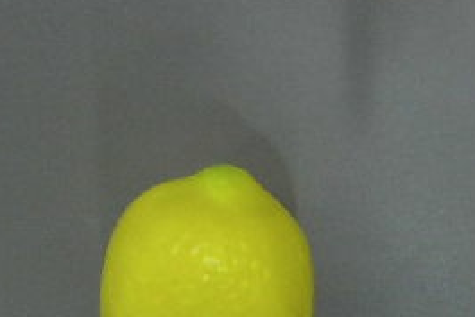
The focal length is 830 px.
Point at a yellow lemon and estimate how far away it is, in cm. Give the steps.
Pixel: (207, 274)
Edges: (101, 315), (310, 315)
Apparent size = 310 - 101 = 209 px
Physical size: about 6.1 cm
Distance = focal length * physical size / apparent size = 830 * 6.1 / 209 = 24.2 cm
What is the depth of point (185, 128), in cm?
26.4
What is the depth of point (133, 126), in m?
0.265
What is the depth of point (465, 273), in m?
0.267
